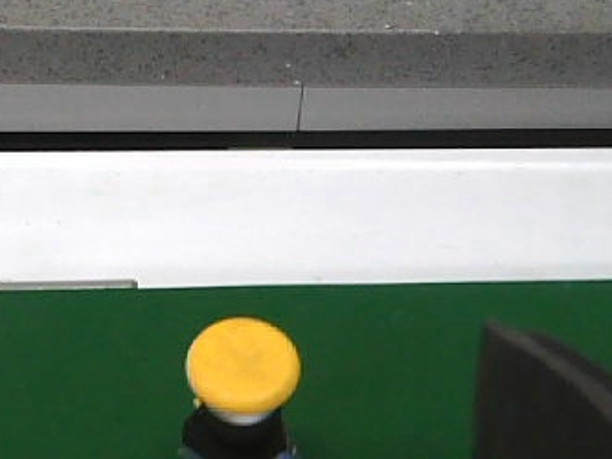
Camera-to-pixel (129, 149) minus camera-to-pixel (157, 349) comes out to 202 millimetres.
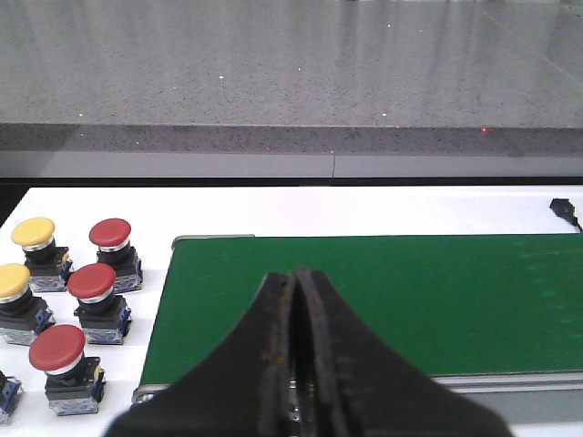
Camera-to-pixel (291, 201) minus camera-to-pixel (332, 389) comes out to 537 millimetres.
